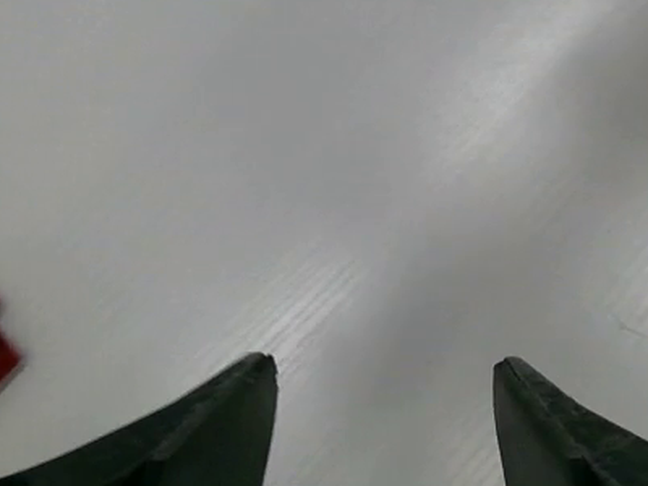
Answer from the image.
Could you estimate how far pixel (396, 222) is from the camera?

I'd estimate 26.0cm.

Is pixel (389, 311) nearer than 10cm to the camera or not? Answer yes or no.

No.

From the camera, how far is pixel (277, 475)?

Depth: 25.4cm.

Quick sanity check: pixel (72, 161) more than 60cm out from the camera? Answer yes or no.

No.

